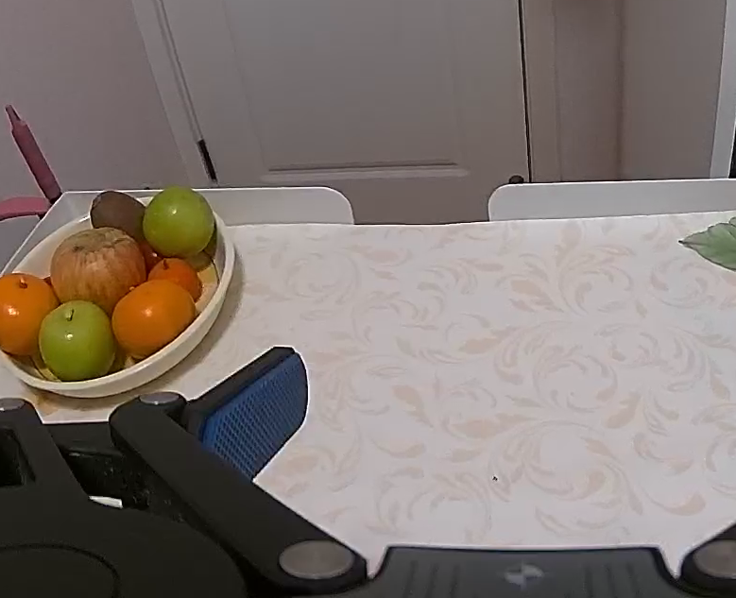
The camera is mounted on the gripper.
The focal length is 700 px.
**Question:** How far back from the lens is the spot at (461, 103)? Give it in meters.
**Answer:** Close to 1.385 m.

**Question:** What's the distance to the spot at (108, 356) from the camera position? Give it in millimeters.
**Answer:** Roughly 439 mm.

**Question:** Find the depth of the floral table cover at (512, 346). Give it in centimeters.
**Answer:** Roughly 42.5 cm.

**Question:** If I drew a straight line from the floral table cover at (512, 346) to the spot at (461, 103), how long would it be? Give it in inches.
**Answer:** Straight line: 41.5 in.

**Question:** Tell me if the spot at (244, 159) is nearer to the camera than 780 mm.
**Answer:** No

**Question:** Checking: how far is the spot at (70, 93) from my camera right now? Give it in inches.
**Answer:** It's 47.8 in away.

